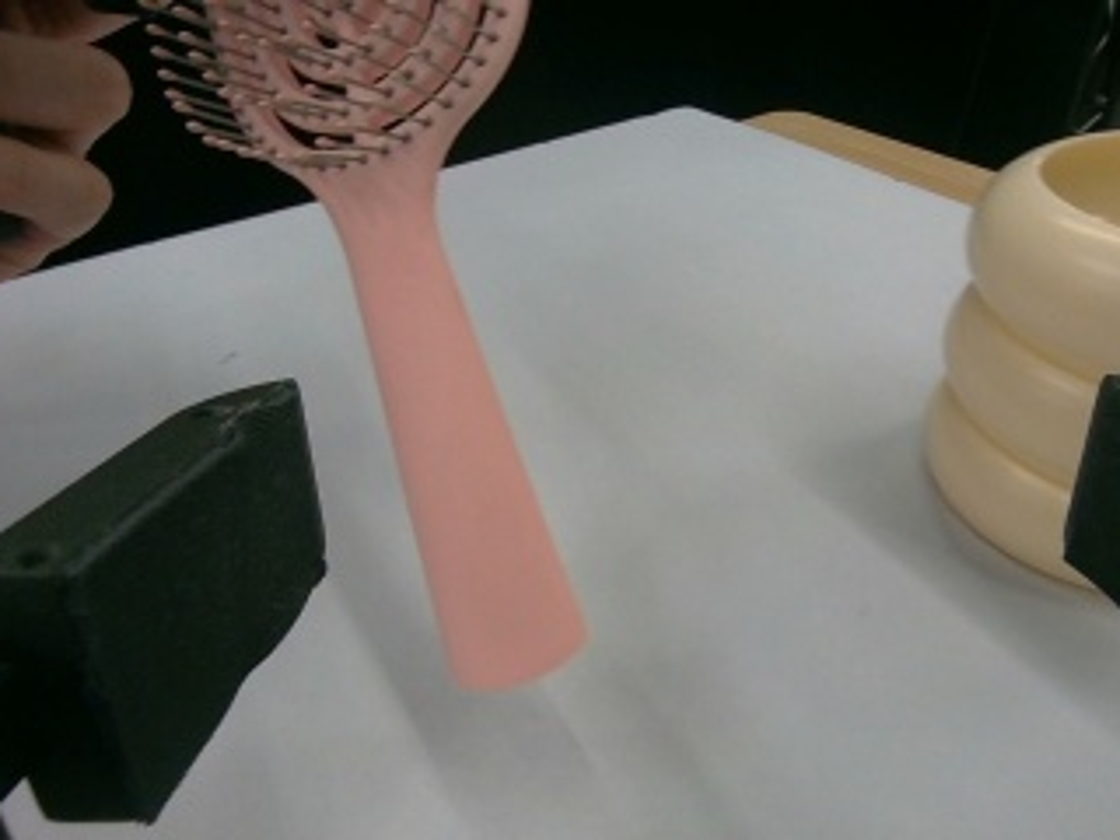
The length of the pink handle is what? around 0.099 m
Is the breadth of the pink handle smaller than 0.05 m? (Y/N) Y
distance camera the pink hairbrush Somewhere near 0.143 m.
